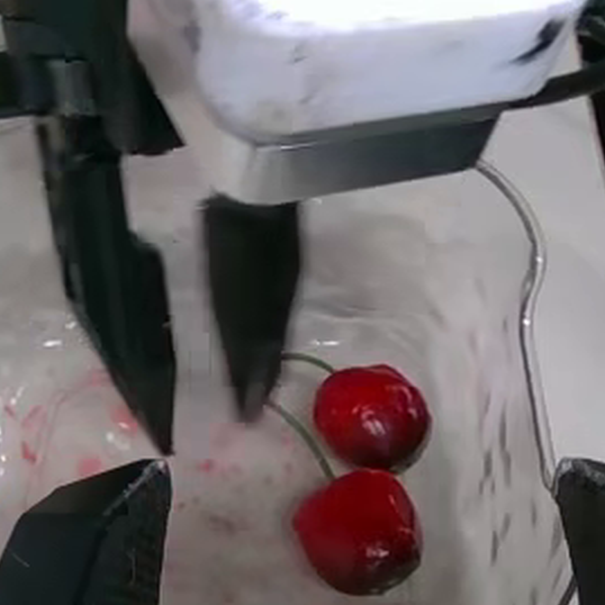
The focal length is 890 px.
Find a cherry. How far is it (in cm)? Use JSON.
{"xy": [358, 529], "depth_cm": 22.3}
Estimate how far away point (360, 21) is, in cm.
8.7
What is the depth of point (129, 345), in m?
0.203
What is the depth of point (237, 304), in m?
0.211
